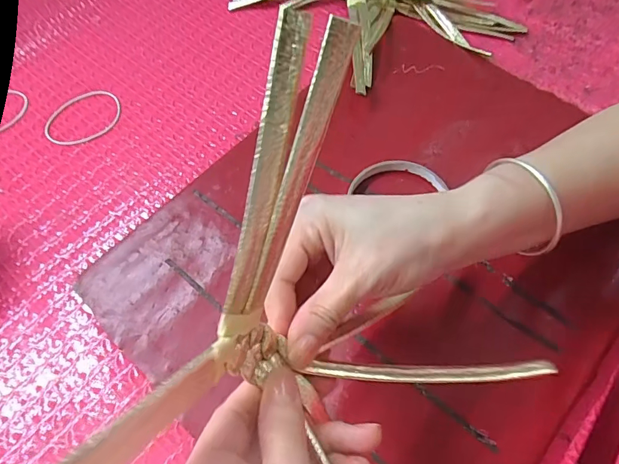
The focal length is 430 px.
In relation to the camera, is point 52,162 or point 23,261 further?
point 52,162

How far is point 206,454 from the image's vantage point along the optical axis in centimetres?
14.8

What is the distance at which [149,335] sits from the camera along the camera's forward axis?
0.970 feet

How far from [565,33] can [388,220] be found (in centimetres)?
39.0

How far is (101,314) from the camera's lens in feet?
1.002

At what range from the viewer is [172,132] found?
16.11 inches

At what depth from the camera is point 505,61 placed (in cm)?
42.9

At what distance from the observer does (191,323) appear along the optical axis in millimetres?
300

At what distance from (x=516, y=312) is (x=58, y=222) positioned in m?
0.365

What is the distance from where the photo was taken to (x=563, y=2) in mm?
465

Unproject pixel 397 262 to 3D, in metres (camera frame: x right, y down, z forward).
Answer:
(0.040, 0.014, 0.195)

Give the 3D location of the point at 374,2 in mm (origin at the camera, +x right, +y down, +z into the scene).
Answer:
(67, -237, 448)

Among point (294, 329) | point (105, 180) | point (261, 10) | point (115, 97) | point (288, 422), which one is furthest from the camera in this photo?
point (261, 10)

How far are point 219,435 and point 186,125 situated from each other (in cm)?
32.1

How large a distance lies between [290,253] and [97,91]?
0.349m

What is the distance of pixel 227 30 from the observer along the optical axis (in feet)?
1.571

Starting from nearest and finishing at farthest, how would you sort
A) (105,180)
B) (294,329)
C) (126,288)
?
(294,329) → (126,288) → (105,180)

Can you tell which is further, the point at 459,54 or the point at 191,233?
the point at 459,54

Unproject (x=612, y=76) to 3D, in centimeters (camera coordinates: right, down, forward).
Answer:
(29.2, -15.0, 41.8)

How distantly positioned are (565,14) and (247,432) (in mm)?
513

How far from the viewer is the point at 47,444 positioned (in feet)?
0.941

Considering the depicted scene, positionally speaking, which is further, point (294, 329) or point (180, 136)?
point (180, 136)

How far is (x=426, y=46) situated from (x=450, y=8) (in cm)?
7.6
